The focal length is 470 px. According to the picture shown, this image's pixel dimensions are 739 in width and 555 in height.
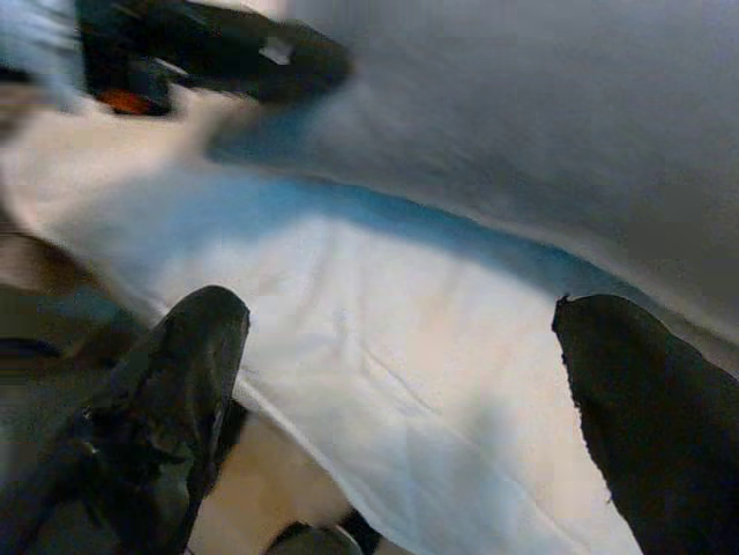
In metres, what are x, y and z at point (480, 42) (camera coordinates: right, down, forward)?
(0.037, -0.074, 0.151)

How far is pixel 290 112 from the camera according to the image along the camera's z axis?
212mm

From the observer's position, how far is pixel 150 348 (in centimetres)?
7.1

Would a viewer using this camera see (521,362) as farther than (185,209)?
No

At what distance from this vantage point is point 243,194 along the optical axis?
288 mm

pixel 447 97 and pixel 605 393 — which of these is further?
pixel 447 97

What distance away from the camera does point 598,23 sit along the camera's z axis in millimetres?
133

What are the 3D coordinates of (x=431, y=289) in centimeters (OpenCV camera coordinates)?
(3.4, 0.8, 25.4)

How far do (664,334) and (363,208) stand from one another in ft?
0.680

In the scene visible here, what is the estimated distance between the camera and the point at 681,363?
0.070 meters

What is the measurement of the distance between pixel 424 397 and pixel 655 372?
0.179 metres

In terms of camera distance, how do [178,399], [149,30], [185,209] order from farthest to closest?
[185,209] → [149,30] → [178,399]

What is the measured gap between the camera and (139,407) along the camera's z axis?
6.2 cm

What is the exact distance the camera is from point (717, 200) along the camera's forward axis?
13.7 cm

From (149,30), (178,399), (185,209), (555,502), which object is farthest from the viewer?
(185,209)

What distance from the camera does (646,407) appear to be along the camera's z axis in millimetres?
72

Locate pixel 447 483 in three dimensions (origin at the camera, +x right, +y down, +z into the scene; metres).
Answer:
(0.040, 0.104, 0.235)

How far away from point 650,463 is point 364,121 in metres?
0.158

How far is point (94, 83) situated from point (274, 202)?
12.6cm

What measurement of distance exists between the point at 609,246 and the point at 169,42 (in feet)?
0.564

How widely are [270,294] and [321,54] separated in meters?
0.140

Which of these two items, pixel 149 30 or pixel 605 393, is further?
pixel 149 30

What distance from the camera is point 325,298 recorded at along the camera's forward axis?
0.877 ft
